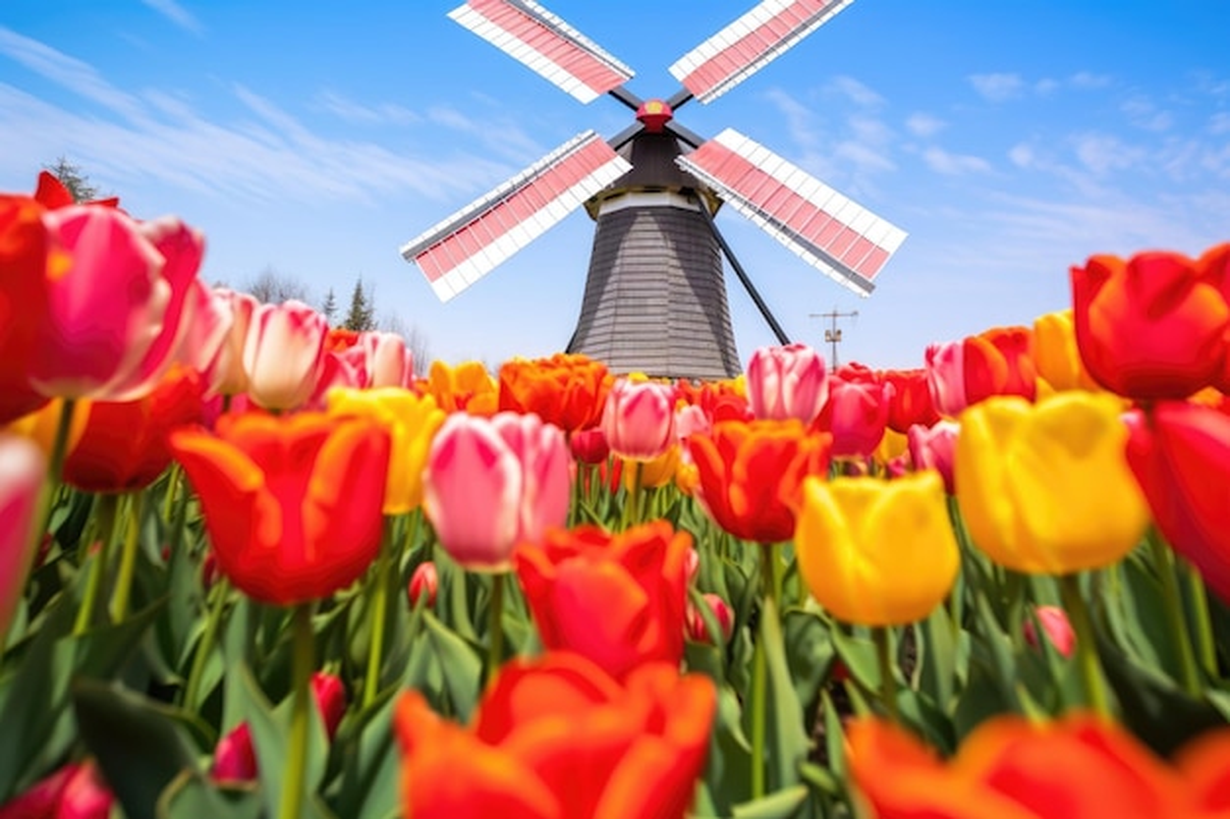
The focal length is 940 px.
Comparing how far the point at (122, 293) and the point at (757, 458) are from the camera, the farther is the point at (757, 458).
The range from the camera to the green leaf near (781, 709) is 506 mm.
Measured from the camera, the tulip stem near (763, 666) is 517 mm away.
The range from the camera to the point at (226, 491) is 462 mm.
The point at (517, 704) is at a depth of 414 mm.
